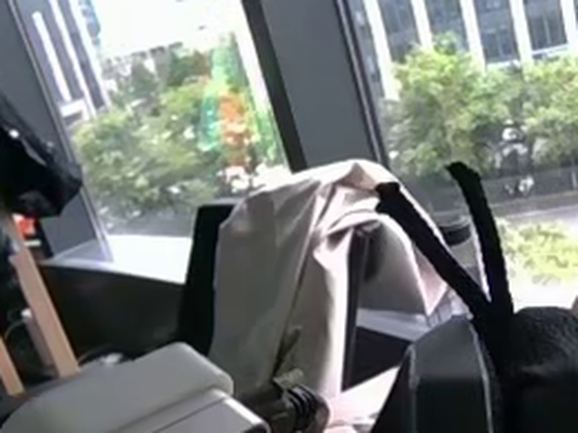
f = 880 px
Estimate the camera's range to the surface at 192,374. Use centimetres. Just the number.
17.0
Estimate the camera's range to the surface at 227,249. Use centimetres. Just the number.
90.7
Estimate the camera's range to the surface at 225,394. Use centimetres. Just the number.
16.6
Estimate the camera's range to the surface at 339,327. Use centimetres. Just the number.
88.5
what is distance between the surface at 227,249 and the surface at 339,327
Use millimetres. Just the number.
137
